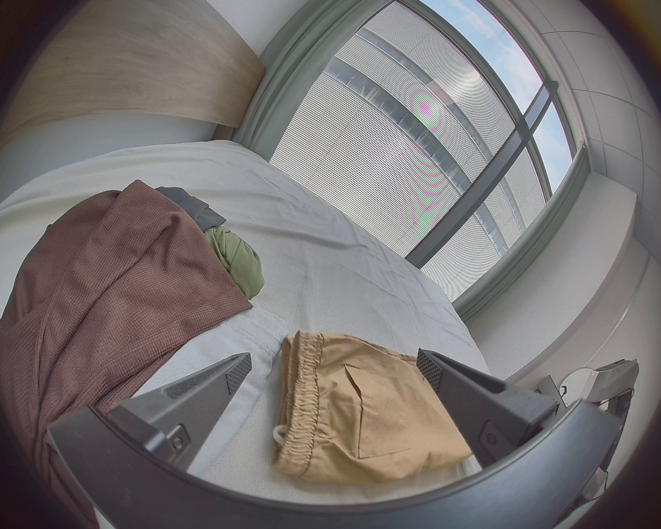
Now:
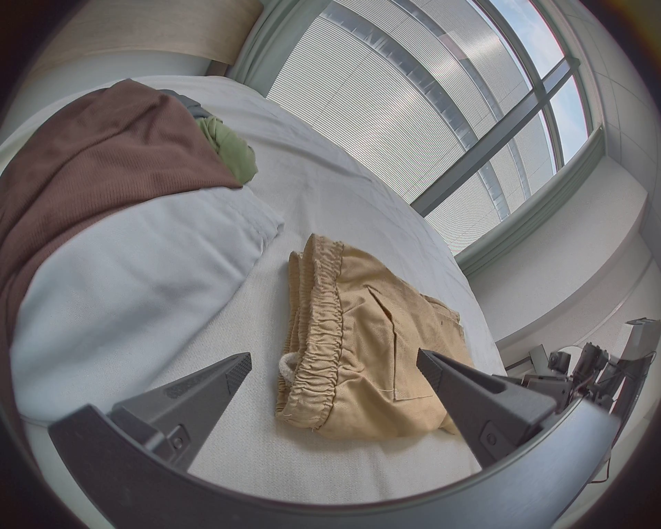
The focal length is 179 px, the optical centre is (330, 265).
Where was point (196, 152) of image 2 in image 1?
[210, 277]
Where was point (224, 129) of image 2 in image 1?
[233, 243]
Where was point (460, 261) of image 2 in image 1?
[461, 305]
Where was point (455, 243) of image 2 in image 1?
[453, 288]
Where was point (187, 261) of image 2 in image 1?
hidden
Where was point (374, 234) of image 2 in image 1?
[368, 315]
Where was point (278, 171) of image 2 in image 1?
[281, 266]
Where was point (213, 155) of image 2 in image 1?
[225, 276]
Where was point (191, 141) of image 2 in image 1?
[205, 265]
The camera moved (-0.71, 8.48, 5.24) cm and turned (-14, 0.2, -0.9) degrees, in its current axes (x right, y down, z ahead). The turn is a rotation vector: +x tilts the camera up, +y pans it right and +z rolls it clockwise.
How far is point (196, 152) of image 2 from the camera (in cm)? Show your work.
Same point in image 1: (210, 277)
Lens distortion: too large to triangulate
Estimated depth: about 14.1 cm
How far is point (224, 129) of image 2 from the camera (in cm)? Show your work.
Same point in image 1: (233, 243)
Lens distortion: too large to triangulate
Estimated depth: about 17.4 cm
